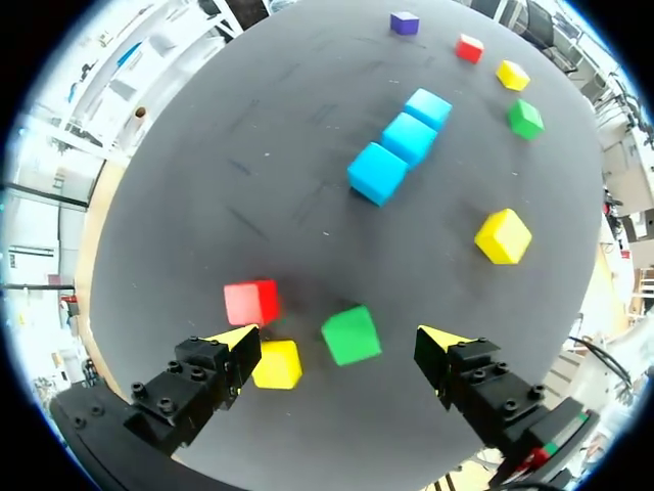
<question>Of the yellow cube near column 279, row 364 and the spot at pixel column 153, row 211, which one is farther from the camera?</question>
<answer>spot at pixel column 153, row 211</answer>
<question>Estimate how far from the lens the red cube near column 251, row 303 is. (Unit: mm) Roughly is fine. Leave out the unit.</question>
<answer>139</answer>
<question>What is the distance between the yellow cube near column 279, row 364 and the green cube near column 351, row 335, measured point to point, in mm? Roughly is fine. Leave out the unit.</question>
<answer>57</answer>
<question>How far away from the viewer does the green cube near column 351, row 335 sit, in mm? Roughly is fine. Leave out the unit.</question>
<answer>128</answer>
<question>is the spot at pixel column 244, row 275 further away than 400 millimetres from cam</question>
<answer>no</answer>
<question>What's the camera's distance to the spot at pixel column 469, row 286, in mm? Roughly is fine. Leave out the unit.</question>
<answer>148</answer>
<question>How far is the spot at pixel column 272, row 393 from where the picture was taken, in mm? Roughly is fine. Leave out the unit.</question>
<answer>160</answer>
<question>Distance between the red cube near column 251, row 303 and the spot at pixel column 244, row 275 please
(Unit: mm) Roughly is fine. Leave out the unit.</question>
<answer>40</answer>
